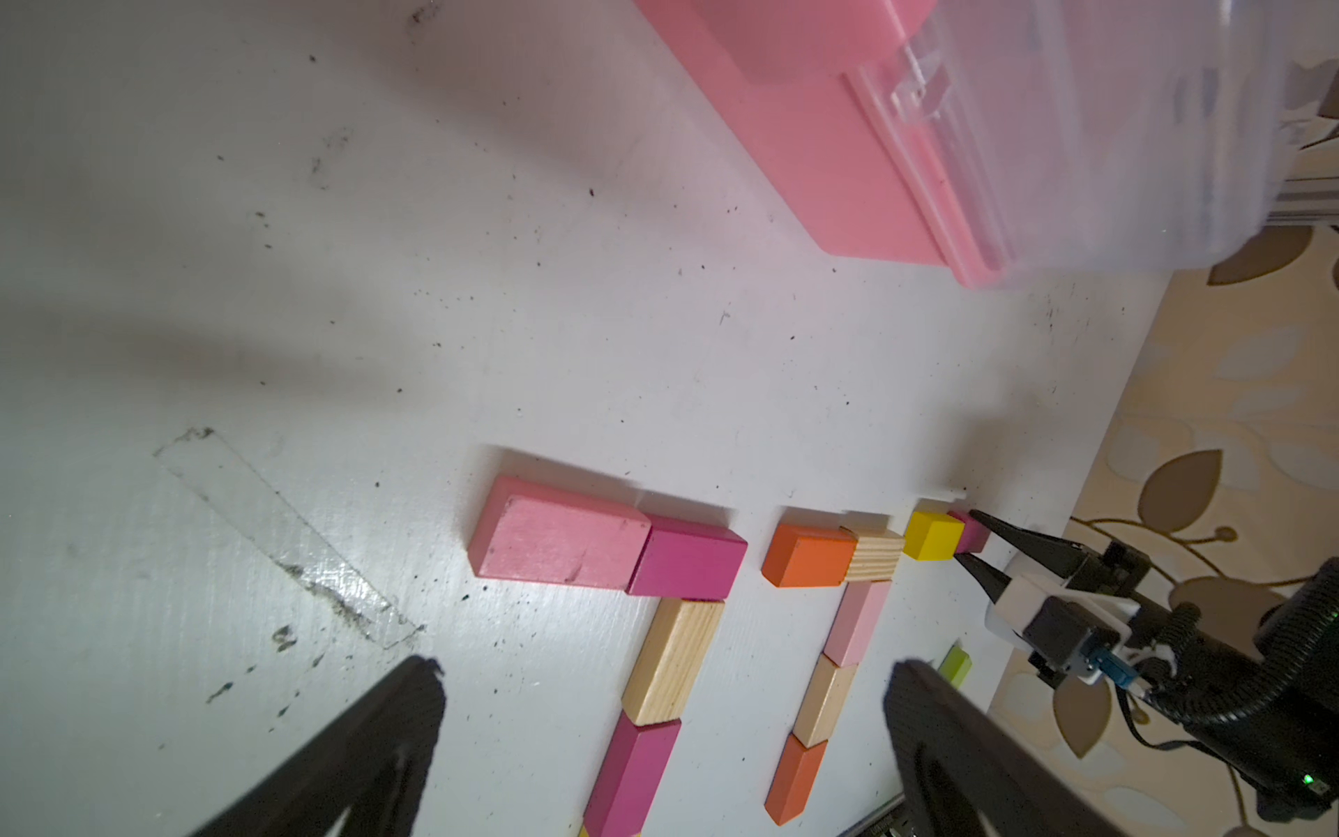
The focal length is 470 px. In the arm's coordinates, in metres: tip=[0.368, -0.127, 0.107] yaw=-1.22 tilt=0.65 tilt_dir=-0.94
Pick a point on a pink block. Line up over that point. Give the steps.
Pink block: at (551, 536)
Going straight down, the gripper lands at: (532, 523)
Offset right in the image ≈ 0.006 m
Offset up in the image ≈ -0.007 m
Image right, in the arm's axes = (cos(yaw), sin(yaw)) = (cos(-1.22), sin(-1.22)) = (0.344, -0.939)
Image up, in the arm's axes = (-sin(yaw), cos(yaw)) = (0.939, 0.344)
Move = offset right × image right + offset up × image up = 0.006 × (0.344, -0.939) + (-0.007) × (0.939, 0.344) = (-0.005, -0.008) m
New position = tip + move = (0.368, -0.127) + (-0.005, -0.008) = (0.363, -0.135) m
Distance to move = √((-0.005)² + (-0.008)²) = 0.009 m
Lined up before the move (within 0.02 m)? 0.009 < 0.02, so yes
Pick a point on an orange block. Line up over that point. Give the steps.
Orange block: at (811, 556)
Going straight down, the gripper lands at: (532, 523)
Offset right in the image ≈ 0.150 m
Offset up in the image ≈ -0.068 m
Image right, in the arm's axes = (cos(yaw), sin(yaw)) = (cos(-1.22), sin(-1.22)) = (0.344, -0.939)
Image up, in the arm's axes = (-sin(yaw), cos(yaw)) = (0.939, 0.344)
Move = offset right × image right + offset up × image up = 0.150 × (0.344, -0.939) + (-0.068) × (0.939, 0.344) = (-0.012, -0.164) m
New position = tip + move = (0.368, -0.127) + (-0.012, -0.164) = (0.356, -0.291) m
Distance to move = √((-0.012)² + (-0.164)²) = 0.164 m
Lined up before the move (within 0.02 m)? 0.164 ≥ 0.02, so no
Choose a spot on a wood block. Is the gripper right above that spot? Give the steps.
Wood block: at (685, 623)
Going straight down, the gripper lands at: (532, 523)
Offset right in the image ≈ 0.067 m
Offset up in the image ≈ -0.070 m
Image right, in the arm's axes = (cos(yaw), sin(yaw)) = (cos(-1.22), sin(-1.22)) = (0.344, -0.939)
Image up, in the arm's axes = (-sin(yaw), cos(yaw)) = (0.939, 0.344)
Move = offset right × image right + offset up × image up = 0.067 × (0.344, -0.939) + (-0.070) × (0.939, 0.344) = (-0.043, -0.087) m
New position = tip + move = (0.368, -0.127) + (-0.043, -0.087) = (0.325, -0.214) m
Distance to move = √((-0.043)² + (-0.087)²) = 0.097 m
Lined up (within 0.02 m)? 0.097 ≥ 0.02, so no
